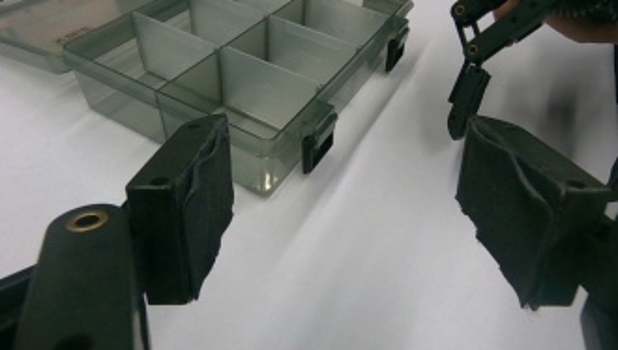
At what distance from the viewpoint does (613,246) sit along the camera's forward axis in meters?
0.067

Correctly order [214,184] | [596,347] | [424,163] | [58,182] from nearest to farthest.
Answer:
[596,347], [214,184], [58,182], [424,163]

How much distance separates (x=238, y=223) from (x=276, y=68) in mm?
81

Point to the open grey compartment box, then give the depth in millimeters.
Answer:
[231,57], 219 millimeters

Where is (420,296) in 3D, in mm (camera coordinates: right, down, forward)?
(48, 53, 177)

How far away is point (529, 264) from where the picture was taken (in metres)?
0.079

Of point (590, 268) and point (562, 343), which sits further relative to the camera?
point (562, 343)

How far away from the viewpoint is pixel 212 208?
0.091 metres

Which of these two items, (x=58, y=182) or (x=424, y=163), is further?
(x=424, y=163)

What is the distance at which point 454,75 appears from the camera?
30.2 centimetres

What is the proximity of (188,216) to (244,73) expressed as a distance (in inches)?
6.28

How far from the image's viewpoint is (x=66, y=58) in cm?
21.1

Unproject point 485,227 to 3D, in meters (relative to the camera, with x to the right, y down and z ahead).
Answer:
(0.041, 0.012, 0.093)

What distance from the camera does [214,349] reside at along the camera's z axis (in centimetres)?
15.6

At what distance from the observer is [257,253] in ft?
0.608

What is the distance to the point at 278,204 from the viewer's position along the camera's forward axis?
0.672 ft

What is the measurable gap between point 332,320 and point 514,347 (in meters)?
0.075

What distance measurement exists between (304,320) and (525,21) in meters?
0.175
